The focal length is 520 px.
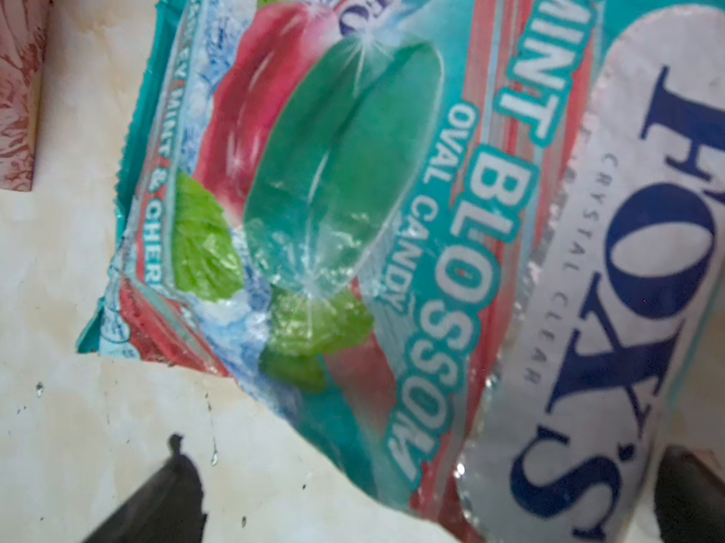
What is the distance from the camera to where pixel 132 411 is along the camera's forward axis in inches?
7.32

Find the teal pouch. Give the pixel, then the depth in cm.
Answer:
[428,190], 9.4 cm

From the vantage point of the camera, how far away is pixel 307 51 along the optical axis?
0.345 feet

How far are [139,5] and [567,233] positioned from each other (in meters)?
0.153

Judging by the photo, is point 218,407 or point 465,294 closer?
point 465,294

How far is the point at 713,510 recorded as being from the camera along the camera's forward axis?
0.077 m

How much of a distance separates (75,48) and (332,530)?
0.165m

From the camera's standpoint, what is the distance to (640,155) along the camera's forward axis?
0.081 metres

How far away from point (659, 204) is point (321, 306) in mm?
62

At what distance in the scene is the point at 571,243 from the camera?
0.085m

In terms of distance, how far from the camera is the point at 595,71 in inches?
3.32

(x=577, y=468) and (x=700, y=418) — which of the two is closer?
(x=577, y=468)

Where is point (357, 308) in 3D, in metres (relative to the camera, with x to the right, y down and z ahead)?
(-0.001, 0.006, 0.099)

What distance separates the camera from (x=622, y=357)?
0.273ft

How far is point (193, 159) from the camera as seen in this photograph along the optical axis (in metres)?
0.116

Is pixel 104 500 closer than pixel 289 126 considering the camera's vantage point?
No

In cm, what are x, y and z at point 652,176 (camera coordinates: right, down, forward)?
(4.8, -1.5, 8.1)

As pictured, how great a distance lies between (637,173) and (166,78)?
4.19 inches
